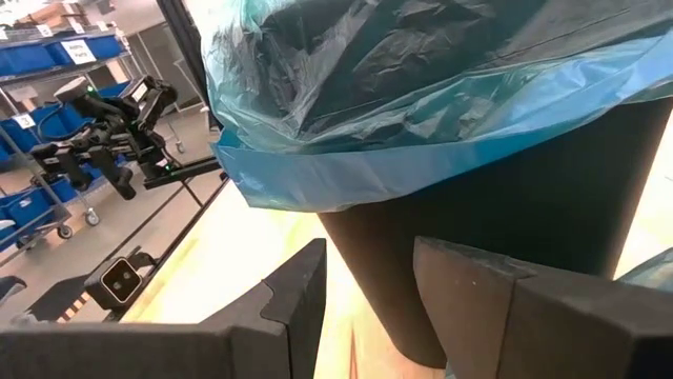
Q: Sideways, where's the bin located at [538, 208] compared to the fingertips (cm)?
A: right 7.0 centimetres
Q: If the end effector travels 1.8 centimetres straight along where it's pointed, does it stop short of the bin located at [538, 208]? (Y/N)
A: Y
